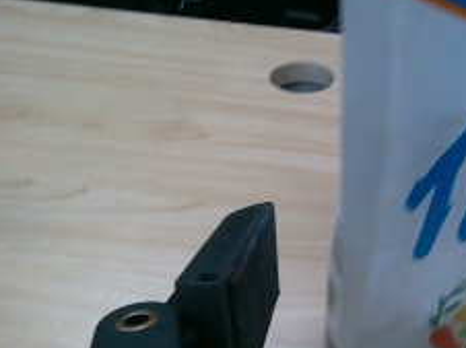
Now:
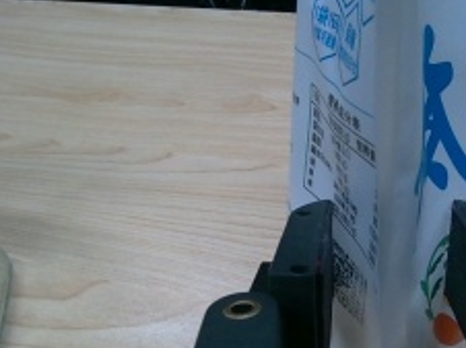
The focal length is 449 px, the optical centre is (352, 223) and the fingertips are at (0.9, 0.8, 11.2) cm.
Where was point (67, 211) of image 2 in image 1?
out of view
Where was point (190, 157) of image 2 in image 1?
[108, 193]
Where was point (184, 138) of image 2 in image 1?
[102, 170]
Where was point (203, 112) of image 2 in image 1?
[125, 137]
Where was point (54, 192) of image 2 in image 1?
out of view
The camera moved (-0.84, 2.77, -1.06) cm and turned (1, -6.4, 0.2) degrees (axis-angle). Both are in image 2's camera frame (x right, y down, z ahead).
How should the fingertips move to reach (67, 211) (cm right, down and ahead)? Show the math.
Match in image 1: out of view, so can't triangulate
Depth ≈ 23.6 cm
Right of the camera ≈ -15.2 cm
Down from the camera ≈ -0.7 cm
From the fingertips = (right, down, depth) − fingertips = (-15.2, -0.7, 23.6) − (0.9, 0.8, 11.2) = (-16.1, -1.5, 12.4) cm
Between the fingers? no
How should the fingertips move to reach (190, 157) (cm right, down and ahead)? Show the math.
Match in image 1: (108, 193)
Lens distortion: small
With the camera's turn undone = (108, 193) rotated by (-1, 6.4, -0.2) degrees = (170, 203)
Shift in y = 203 − 157 = 46 px
Pixels from centre = 203 − 223 = -20 px
Depth = (focal length × move down − pixels from centre × move ahead) ÷ shift = (449 × 2.77 − (-20) × (-1.06)) ÷ 46 = (1243.73 − 21.2) ÷ 46 = 1222.53 ÷ 46 = 26.6 cm
Right of the camera = (x − centre x) × depth ÷ focal length = (190 − 352) × 26.6 ÷ 449 = -9.6 cm
Down from the camera = (y − centre y) × depth ÷ focal length = (157 − 223) × 26.6 ÷ 449 = -3.9 cm
From the fingertips = (right, down, depth) − fingertips = (-9.6, -3.9, 26.6) − (0.9, 0.8, 11.2) = (-10.5, -4.7, 15.4) cm
Between the fingers? no
